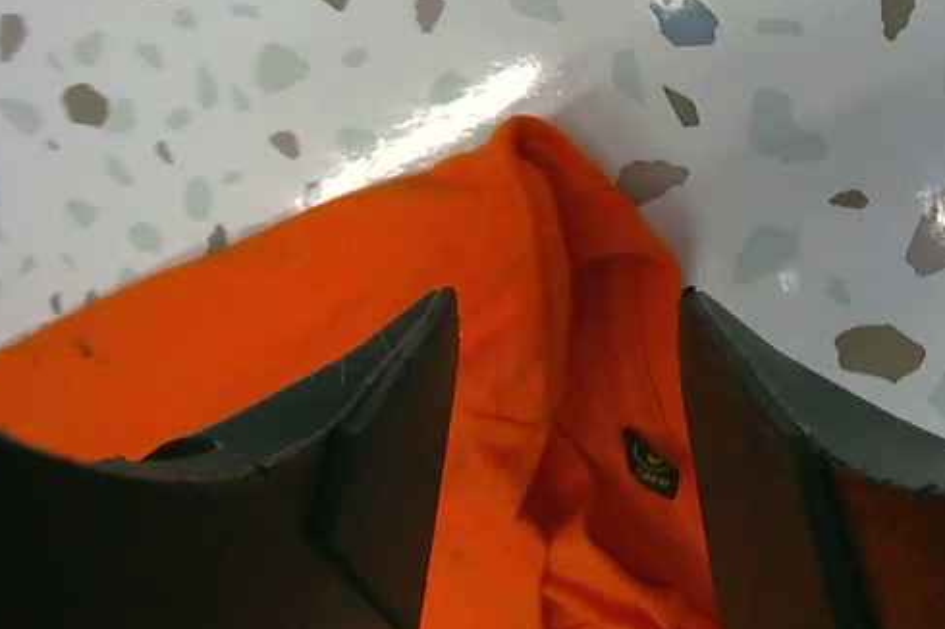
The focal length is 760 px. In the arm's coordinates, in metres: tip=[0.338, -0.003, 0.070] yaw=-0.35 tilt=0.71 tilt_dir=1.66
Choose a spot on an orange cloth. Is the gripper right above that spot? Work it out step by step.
Orange cloth: at (567, 564)
Going straight down, the gripper lands at: (642, 237)
Gap right in the picture ≈ -0.017 m
Gap up in the picture ≈ -0.097 m
Picture right, in the arm's axes = (cos(yaw), sin(yaw)) = (cos(-0.35), sin(-0.35)) = (0.939, -0.343)
Picture up, in the arm's axes = (-sin(yaw), cos(yaw)) = (0.343, 0.939)
Move = gap right × picture right + gap up × picture up = -0.017 × (0.939, -0.343) + (-0.097) × (0.343, 0.939) = (-0.049, -0.085) m
Goal = tip + move = (0.338, -0.003) + (-0.049, -0.085) = (0.289, -0.088) m
Length of the move = √((-0.049)² + (-0.085)²) = 0.098 m
Lined up (within 0.02 m)? 0.098 ≥ 0.02, so no
